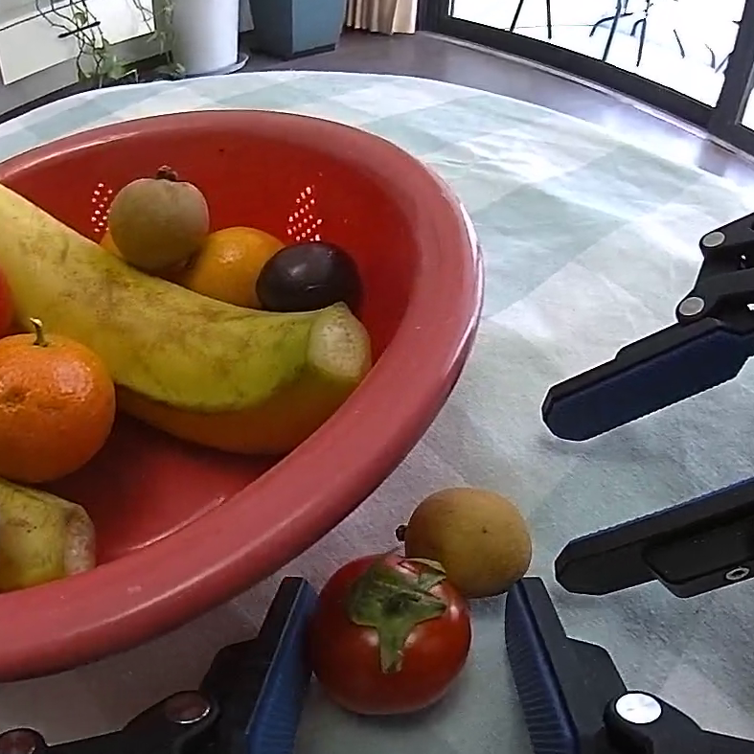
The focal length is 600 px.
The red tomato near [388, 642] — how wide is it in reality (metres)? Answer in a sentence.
The estimated width of the red tomato near [388, 642] is 0.030 m.
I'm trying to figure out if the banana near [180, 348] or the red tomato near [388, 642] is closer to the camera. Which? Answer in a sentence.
Of the banana near [180, 348] and the red tomato near [388, 642], the lower depth value goes to the red tomato.
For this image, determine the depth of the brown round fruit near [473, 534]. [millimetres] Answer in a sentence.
From where the picture was taken, the brown round fruit near [473, 534] is about 122 mm away.
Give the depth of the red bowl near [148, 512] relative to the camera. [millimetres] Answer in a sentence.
From where the picture was taken, the red bowl near [148, 512] is about 141 mm away.
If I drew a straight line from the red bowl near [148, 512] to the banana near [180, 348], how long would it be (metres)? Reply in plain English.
Straight-line distance, the red bowl near [148, 512] to the banana near [180, 348]: 0.042 m.
